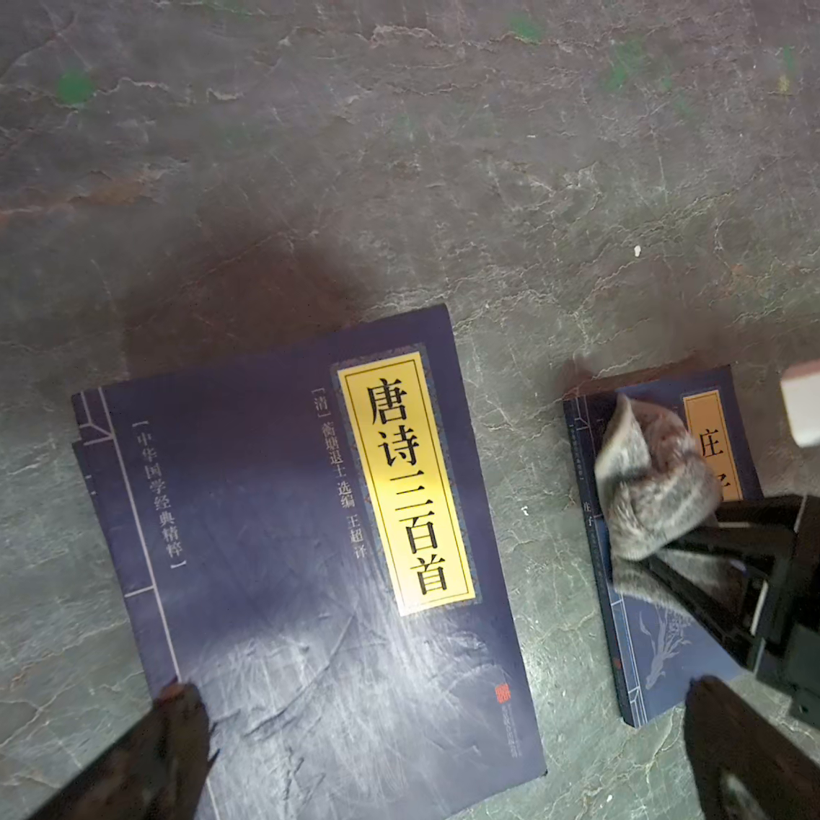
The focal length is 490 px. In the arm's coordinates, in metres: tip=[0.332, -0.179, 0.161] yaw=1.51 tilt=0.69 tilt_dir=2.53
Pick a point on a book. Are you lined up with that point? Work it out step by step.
Book: pixel (287, 488)
Spot straight below the gripper: (347, 601)
Error right in the picture ≈ -0.022 m
Error up in the picture ≈ 0.039 m
Picture right, in the arm's axes = (cos(yaw), sin(yaw)) = (cos(1.51), sin(1.51)) = (0.061, 0.998)
Picture up, in the arm's axes = (-sin(yaw), cos(yaw)) = (-0.998, 0.061)
Move = error right * picture right + error up * picture up = -0.022 * (0.061, 0.998) + 0.039 * (-0.998, 0.061) = (-0.040, -0.020) m
New position = tip + move = (0.332, -0.179) + (-0.040, -0.020) = (0.292, -0.199) m
Length of the move = sqrt((-0.040)^2 + (-0.020)^2) = 0.045 m
Lined up (within 0.02 m)? 0.045 >= 0.02, so no
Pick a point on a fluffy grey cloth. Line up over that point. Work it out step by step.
Fluffy grey cloth: pixel (657, 485)
Spot straight below the gripper: (347, 601)
Error right in the picture ≈ 0.157 m
Error up in the picture ≈ 0.040 m
Picture right, in the arm's axes = (cos(yaw), sin(yaw)) = (cos(1.51), sin(1.51)) = (0.061, 0.998)
Picture up, in the arm's axes = (-sin(yaw), cos(yaw)) = (-0.998, 0.061)
Move = error right * picture right + error up * picture up = 0.157 * (0.061, 0.998) + 0.040 * (-0.998, 0.061) = (-0.030, 0.159) m
New position = tip + move = (0.332, -0.179) + (-0.030, 0.159) = (0.302, -0.020) m
Length of the move = sqrt((-0.030)^2 + 0.159^2) = 0.162 m
Already lined up (within 0.02 m)? 0.162 >= 0.02, so no
